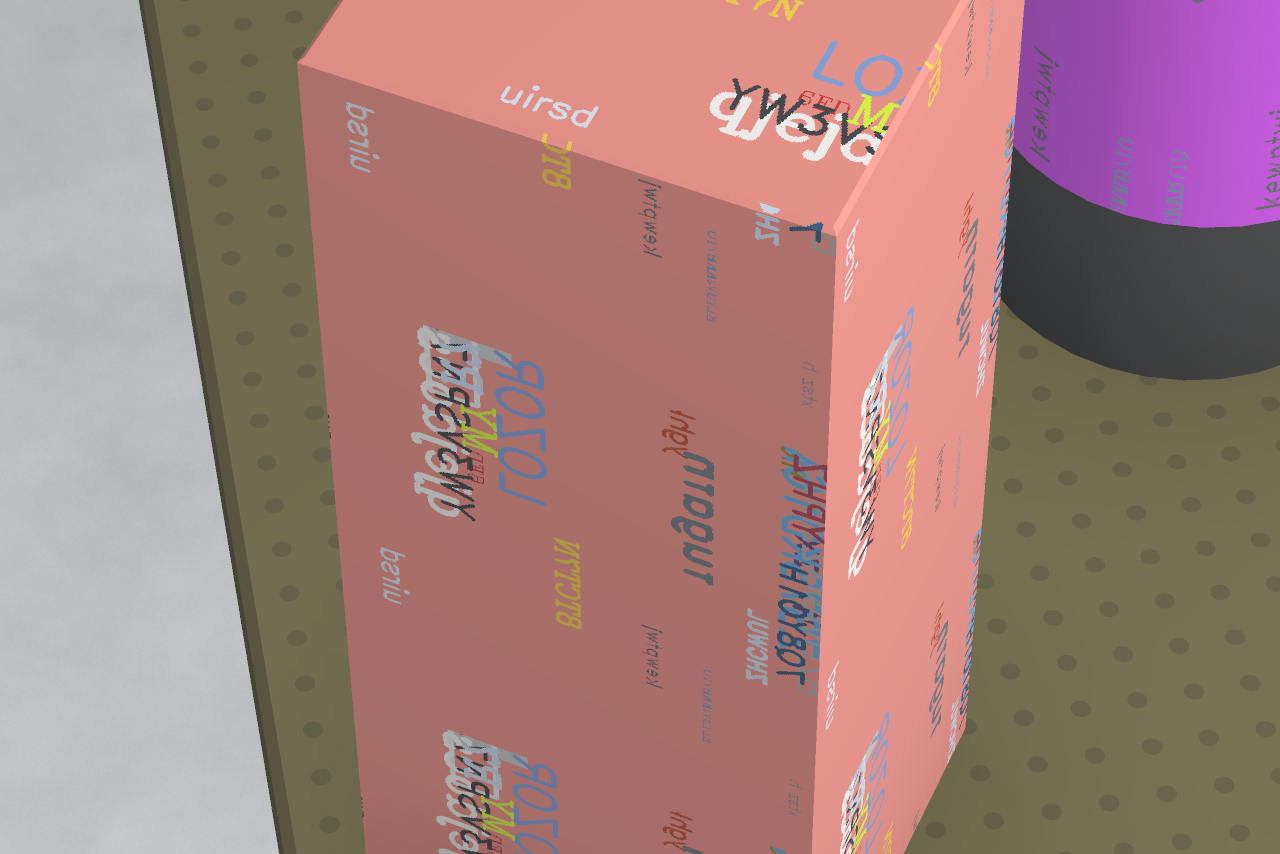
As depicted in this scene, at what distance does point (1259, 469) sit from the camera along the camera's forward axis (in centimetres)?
81.5

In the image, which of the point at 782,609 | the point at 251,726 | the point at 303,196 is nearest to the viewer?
the point at 782,609

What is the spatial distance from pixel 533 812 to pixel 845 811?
4.8 cm

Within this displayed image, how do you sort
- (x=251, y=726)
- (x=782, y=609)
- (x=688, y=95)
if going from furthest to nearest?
(x=251, y=726) > (x=782, y=609) > (x=688, y=95)

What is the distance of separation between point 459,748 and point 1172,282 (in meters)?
0.168

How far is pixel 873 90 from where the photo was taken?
60.6 centimetres

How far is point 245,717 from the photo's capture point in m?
1.686

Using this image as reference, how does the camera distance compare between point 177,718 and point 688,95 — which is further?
point 177,718

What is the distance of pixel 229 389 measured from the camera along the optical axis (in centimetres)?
82.7

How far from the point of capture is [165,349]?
1.796m

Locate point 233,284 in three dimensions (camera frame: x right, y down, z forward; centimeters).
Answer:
(-7.3, -2.5, 84.3)

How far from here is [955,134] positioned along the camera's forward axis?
63.5cm

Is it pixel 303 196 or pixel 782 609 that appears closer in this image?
pixel 782 609

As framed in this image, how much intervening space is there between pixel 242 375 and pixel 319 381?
0.045 feet

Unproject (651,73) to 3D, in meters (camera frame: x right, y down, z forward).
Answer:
(0.001, -0.046, 0.608)

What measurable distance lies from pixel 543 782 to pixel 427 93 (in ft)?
0.472

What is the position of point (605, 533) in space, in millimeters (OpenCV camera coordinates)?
(-5, 15, 658)

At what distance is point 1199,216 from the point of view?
0.795 metres

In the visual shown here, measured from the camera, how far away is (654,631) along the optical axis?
67.1 centimetres

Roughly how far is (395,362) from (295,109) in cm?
22.9

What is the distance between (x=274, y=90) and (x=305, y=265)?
0.044 m

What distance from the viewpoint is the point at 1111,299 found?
0.816 m
